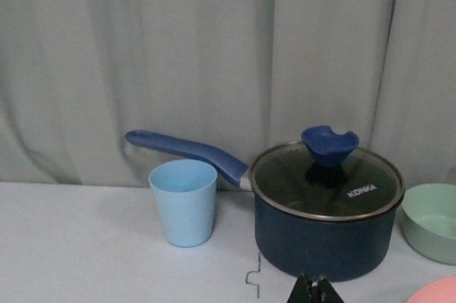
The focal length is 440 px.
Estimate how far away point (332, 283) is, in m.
0.476
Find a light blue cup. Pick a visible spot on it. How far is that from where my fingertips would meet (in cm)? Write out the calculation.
Where the fingertips would meet: pixel (302, 278), depth ≈ 10.2 cm
Light blue cup: pixel (184, 228), depth ≈ 50.1 cm
Forward = object depth − fingertip depth = 50.1 − 10.2 = 39.9 cm
Right of the fingertips ≈ -10.0 cm
Down from the fingertips ≈ 2.7 cm
Total distance = √(forward² + right² + down²) = √(39.9² + (-10.0)² + 2.7²) = 41.2 cm
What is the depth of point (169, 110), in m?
0.537
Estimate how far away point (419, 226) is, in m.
0.497
